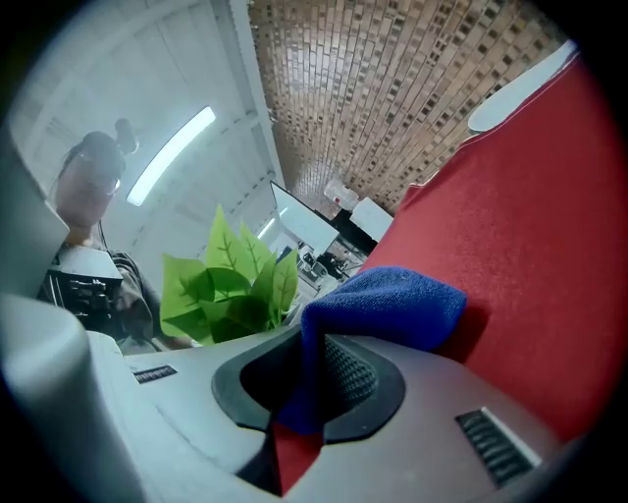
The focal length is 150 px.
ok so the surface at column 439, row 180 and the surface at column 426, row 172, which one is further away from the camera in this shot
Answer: surface at column 426, row 172
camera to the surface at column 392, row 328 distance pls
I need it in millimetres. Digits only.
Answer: 96
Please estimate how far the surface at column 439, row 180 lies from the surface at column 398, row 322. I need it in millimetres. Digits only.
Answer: 301
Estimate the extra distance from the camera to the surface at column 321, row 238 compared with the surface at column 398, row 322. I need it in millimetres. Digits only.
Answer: 1940
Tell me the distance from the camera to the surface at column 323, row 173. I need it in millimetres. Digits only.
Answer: 2242
